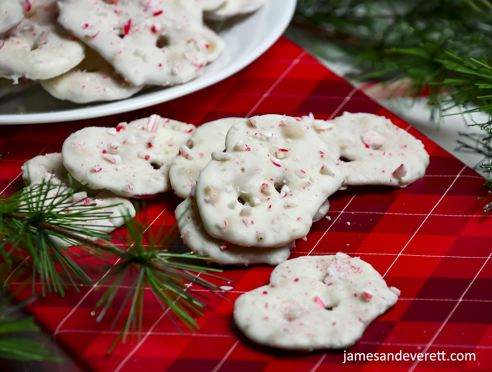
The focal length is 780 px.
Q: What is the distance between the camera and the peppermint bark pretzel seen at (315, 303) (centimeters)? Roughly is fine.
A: That's 26cm.
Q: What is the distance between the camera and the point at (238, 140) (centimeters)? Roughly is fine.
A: That's 28cm.
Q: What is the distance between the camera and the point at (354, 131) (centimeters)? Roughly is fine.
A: That's 32cm.
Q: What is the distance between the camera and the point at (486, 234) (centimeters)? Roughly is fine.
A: That's 29cm.
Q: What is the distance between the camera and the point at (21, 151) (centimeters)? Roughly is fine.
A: That's 33cm.
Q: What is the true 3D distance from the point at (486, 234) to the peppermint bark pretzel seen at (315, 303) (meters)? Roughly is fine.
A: I get 0.08m.
